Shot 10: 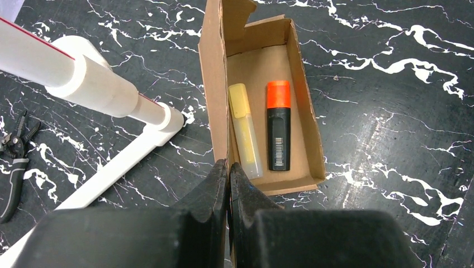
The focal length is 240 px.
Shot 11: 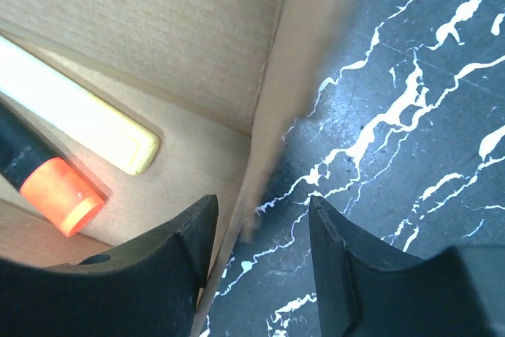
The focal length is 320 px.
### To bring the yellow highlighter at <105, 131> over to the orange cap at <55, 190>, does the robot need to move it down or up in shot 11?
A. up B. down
B.

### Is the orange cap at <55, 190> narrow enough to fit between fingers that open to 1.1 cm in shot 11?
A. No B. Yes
A.

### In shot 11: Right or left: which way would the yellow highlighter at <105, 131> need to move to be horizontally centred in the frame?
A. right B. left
A.

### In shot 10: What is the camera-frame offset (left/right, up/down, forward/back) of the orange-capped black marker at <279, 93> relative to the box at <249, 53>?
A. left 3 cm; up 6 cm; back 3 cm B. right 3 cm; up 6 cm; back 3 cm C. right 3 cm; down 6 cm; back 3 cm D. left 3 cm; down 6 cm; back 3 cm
C.

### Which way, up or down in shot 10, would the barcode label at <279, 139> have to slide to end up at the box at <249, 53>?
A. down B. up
B.

